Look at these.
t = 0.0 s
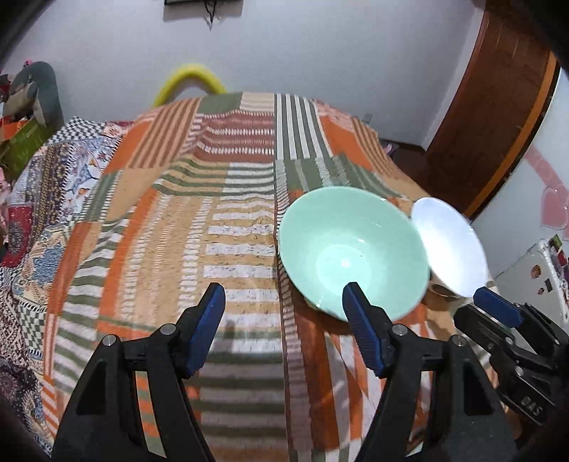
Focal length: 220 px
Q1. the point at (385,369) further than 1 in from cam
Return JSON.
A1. {"answer": true}

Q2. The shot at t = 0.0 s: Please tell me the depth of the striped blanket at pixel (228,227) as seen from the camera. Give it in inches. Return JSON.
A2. {"answer_in": 9.3}

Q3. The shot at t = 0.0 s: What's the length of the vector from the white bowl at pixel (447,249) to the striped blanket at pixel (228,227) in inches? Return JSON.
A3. {"answer_in": 11.8}

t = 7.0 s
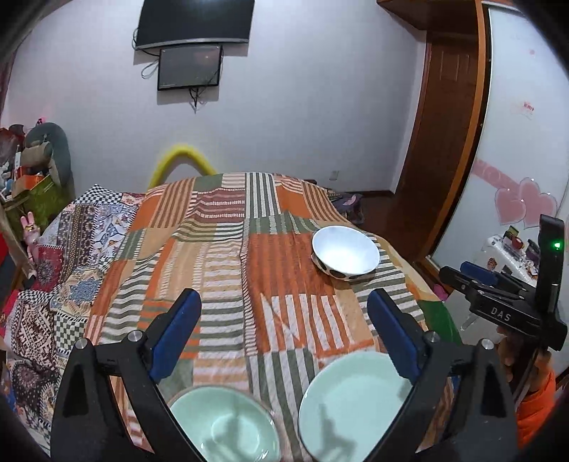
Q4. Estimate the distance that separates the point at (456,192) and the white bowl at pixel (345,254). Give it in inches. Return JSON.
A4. {"answer_in": 41.7}

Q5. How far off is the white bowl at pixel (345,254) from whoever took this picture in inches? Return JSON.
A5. {"answer_in": 18.8}

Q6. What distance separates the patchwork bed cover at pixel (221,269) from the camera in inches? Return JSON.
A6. {"answer_in": 16.4}

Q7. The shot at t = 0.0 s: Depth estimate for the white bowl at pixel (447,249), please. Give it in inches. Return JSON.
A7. {"answer_in": 9.9}

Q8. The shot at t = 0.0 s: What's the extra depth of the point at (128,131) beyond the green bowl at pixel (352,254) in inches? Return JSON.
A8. {"answer_in": 8.0}

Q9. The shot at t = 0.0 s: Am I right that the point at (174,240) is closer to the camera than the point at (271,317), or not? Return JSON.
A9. {"answer": false}

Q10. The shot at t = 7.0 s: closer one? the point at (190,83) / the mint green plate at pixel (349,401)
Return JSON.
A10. {"answer": "mint green plate at pixel (349,401)"}

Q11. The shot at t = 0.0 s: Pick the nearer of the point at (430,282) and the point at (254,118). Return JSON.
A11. {"answer": "point at (430,282)"}

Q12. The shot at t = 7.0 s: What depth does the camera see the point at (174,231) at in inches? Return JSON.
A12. {"answer_in": 20.6}

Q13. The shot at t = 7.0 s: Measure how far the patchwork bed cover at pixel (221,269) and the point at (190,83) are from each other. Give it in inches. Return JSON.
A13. {"answer_in": 47.7}

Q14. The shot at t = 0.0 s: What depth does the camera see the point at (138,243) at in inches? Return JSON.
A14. {"answer_in": 8.3}

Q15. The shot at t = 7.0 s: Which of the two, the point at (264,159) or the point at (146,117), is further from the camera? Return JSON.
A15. {"answer": "point at (264,159)"}

